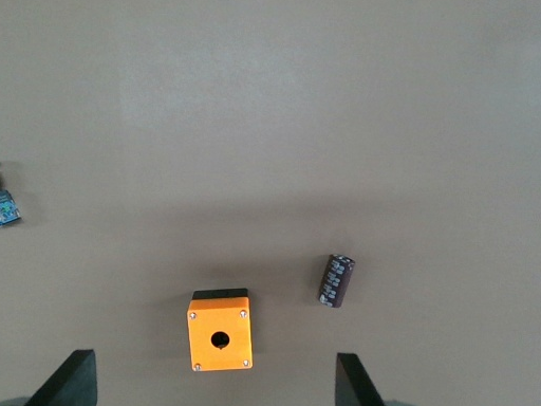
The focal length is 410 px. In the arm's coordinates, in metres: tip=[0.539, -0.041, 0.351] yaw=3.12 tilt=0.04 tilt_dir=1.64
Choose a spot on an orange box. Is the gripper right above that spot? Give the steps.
Orange box: pixel (219, 317)
Going straight down, the gripper lands at: (234, 217)
Error right in the image ≈ -0.018 m
Error up in the image ≈ -0.107 m
Image right, in the arm's axes = (cos(yaw), sin(yaw)) = (cos(3.12), sin(3.12)) = (-1.000, 0.022)
Image up, in the arm's axes = (-sin(yaw), cos(yaw)) = (-0.022, -1.000)
Move = error right * image right + error up * image up = -0.018 * (-1.000, 0.022) + (-0.107) * (-0.022, -1.000) = (0.020, 0.107) m
Target = tip + move = (0.539, -0.041) + (0.020, 0.107) = (0.559, 0.066) m
Length of the move = sqrt(0.020^2 + 0.107^2) = 0.109 m
Lined up (within 0.02 m)? 0.109 >= 0.02, so no
